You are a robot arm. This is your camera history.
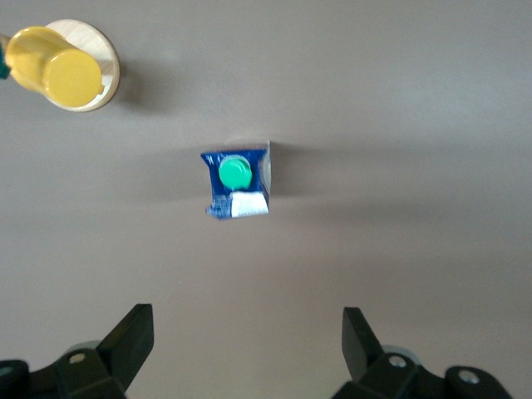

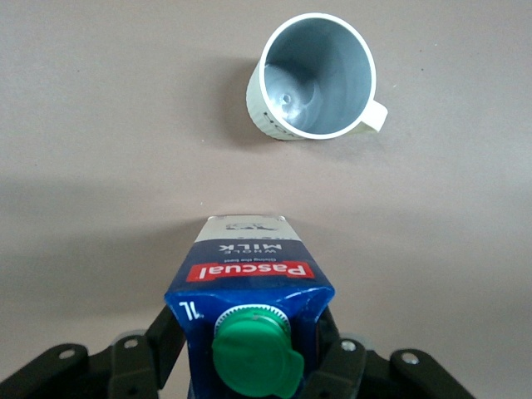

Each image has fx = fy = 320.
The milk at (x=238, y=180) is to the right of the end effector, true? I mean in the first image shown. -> nope
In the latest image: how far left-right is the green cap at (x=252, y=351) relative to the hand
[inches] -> 0.2 in to the right
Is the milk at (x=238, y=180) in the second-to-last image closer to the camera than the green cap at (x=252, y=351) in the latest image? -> nope
